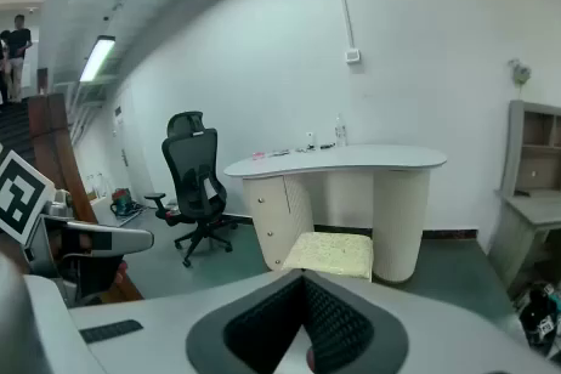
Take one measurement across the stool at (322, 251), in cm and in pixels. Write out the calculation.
Real span ≈ 33.7 cm
Edge pixels: (291, 248), (372, 258)
Span in pixels = √((372 - 291)² + (258 - 248)²) = 82 px
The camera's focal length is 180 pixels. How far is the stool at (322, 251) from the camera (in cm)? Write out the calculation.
Depth = focal length · real span / span in pixels = 180 · 33.7 / 82 = 74.0 cm
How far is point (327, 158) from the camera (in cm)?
91.1
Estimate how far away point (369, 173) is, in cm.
119.9
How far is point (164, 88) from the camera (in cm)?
163.5
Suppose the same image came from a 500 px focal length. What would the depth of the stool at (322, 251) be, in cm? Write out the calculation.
Depth = focal length · real span / span in pixels = 500 · 33.7 / 82 = 205.5 cm
